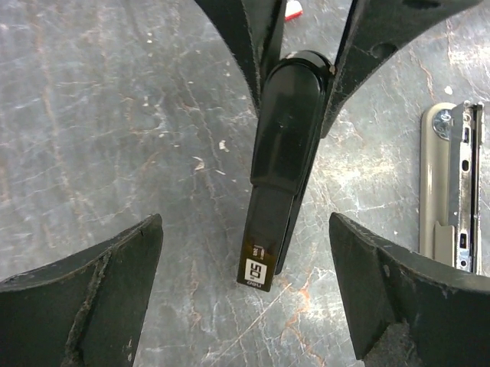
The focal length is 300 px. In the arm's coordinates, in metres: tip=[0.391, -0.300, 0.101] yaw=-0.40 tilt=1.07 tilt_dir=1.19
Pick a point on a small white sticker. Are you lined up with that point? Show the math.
Small white sticker: at (256, 271)
Spot straight below the gripper: (247, 226)
Error right in the image ≈ 0.005 m
Error up in the image ≈ -0.026 m
Image right, in the arm's axes = (cos(yaw), sin(yaw)) = (cos(-0.40), sin(-0.40)) = (0.921, -0.389)
Image up, in the arm's axes = (-sin(yaw), cos(yaw)) = (0.389, 0.921)
Move = error right · image right + error up · image up = 0.005 · (0.921, -0.389) + (-0.026) · (0.389, 0.921) = (-0.006, -0.026) m
Goal = tip + move = (0.391, -0.300) + (-0.006, -0.026) = (0.385, -0.326) m
Length of the move = √((-0.006)² + (-0.026)²) = 0.027 m
Lined up (within 0.02 m)? 0.027 ≥ 0.02, so no
